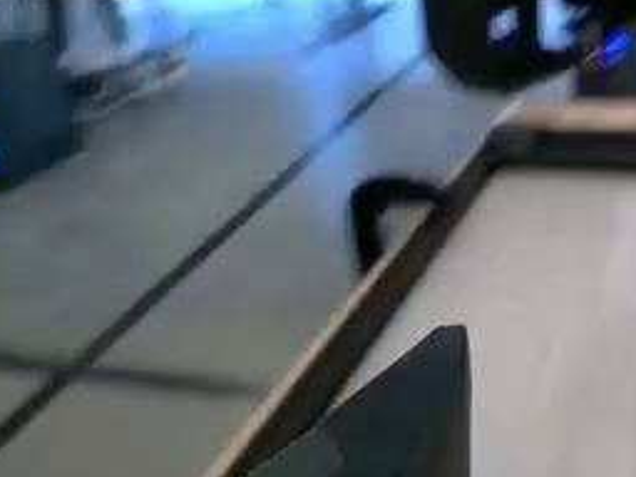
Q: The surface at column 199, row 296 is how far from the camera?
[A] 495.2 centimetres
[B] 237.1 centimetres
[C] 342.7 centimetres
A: B
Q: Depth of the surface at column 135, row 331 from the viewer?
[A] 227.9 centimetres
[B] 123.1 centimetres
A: A
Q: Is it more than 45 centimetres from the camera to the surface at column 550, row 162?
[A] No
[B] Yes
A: B
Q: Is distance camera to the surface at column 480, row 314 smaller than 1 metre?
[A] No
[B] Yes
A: B
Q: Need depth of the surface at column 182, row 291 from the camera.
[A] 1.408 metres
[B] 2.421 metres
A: B
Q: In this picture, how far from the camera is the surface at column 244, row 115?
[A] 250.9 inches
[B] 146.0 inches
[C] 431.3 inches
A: B
